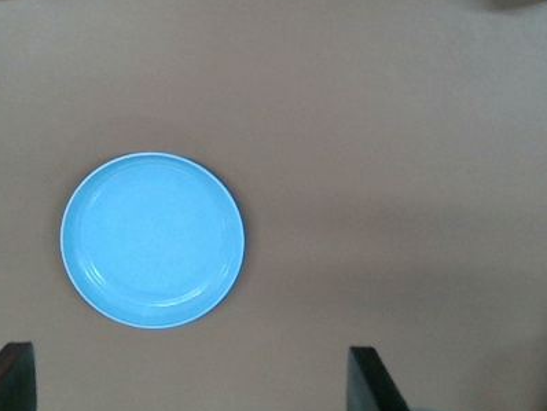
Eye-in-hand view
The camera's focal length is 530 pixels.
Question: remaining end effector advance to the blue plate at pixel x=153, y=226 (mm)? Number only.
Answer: 428

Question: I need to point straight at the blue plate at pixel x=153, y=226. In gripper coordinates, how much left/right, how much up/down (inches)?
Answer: 2.9 left / 2.3 down

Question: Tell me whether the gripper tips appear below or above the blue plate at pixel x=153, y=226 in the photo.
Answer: below

